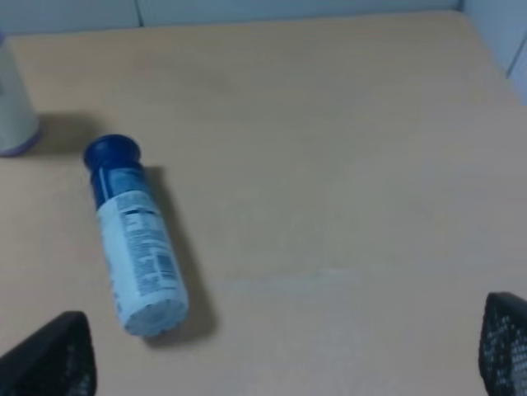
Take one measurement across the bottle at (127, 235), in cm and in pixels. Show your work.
Real size ≈ 4.7 cm
Opposite edges: (103, 243), (164, 225)
Size in pixels = √((164 − 103)² + (243 − 225)²) = 64 px
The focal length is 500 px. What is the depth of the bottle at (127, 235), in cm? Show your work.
Depth = focal length × real size ÷ size in pixels = 500 × 4.7 ÷ 64 = 36.7 cm
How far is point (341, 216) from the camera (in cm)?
44.5
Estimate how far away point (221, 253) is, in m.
0.42
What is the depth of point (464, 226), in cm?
44.0
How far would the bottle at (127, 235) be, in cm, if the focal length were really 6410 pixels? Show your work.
Depth = focal length × real size ÷ size in pixels = 6410 × 4.7 ÷ 64 = 470.7 cm
